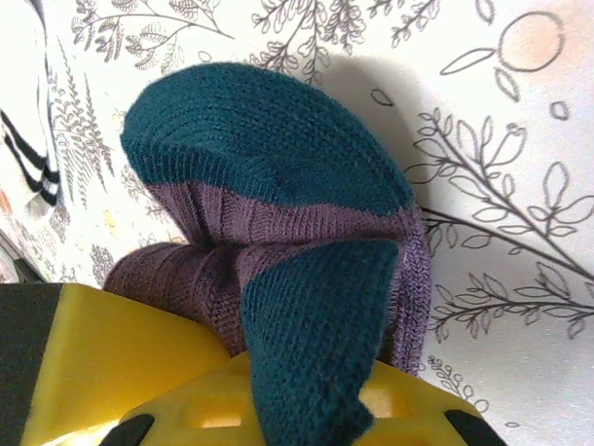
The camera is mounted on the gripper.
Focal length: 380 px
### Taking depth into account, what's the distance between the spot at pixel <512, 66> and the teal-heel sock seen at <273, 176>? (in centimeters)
roughly 5.1 cm

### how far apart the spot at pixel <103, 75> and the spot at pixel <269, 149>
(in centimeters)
roughly 11.8 cm

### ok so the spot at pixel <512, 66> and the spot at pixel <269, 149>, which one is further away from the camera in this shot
the spot at pixel <269, 149>

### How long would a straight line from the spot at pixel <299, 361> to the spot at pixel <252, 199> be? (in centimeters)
roughly 4.6 cm

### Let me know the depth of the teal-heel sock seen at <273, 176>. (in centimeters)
roughly 8.9 cm

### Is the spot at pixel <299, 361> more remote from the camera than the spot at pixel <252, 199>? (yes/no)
no

